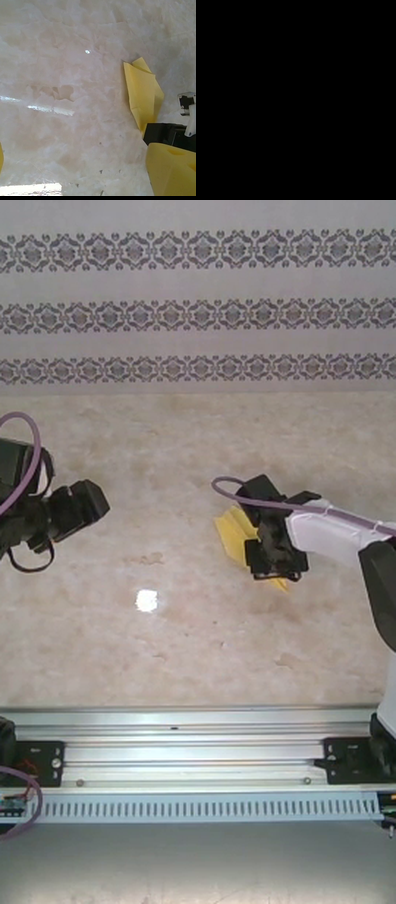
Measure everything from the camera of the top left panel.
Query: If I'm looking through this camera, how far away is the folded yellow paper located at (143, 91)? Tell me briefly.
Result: Somewhere near 39.8 centimeters.
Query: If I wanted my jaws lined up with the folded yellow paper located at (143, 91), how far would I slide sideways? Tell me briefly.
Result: Just about 14.6 centimeters right.
